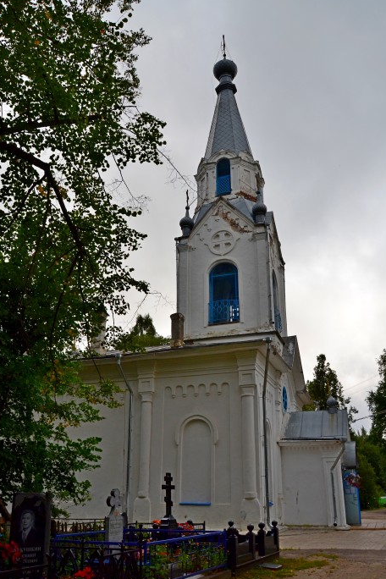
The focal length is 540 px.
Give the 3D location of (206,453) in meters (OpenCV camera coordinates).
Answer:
(0.43, 5.36, 17.54)

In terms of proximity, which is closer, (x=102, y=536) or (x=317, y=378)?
(x=102, y=536)

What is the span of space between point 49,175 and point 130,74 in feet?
7.63

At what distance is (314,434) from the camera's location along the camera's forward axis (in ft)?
67.1

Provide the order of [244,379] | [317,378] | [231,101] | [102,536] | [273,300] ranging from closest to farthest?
[102,536]
[244,379]
[273,300]
[231,101]
[317,378]

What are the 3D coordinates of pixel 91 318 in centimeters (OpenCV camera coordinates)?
(-203, 59, 1077)

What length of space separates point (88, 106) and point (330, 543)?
41.7ft

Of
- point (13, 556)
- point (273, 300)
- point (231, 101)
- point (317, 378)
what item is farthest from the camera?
point (317, 378)

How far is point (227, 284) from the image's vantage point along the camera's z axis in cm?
2190

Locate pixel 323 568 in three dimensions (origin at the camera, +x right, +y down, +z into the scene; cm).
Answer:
(252, 538, 1033)

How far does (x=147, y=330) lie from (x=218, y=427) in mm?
26563

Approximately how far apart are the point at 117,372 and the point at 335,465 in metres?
8.40

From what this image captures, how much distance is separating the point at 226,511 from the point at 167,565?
347 inches

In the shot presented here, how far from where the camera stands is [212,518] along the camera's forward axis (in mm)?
16515

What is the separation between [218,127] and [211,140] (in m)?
0.71

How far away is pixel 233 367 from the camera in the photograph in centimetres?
1791

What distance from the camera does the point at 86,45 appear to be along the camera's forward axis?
7.95 meters

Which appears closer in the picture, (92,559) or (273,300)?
(92,559)

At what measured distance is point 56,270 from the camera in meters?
11.9

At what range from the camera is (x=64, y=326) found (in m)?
11.6

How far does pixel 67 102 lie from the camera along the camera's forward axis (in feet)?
24.3

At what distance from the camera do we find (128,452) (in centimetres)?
1822

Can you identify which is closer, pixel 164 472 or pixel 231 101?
pixel 164 472
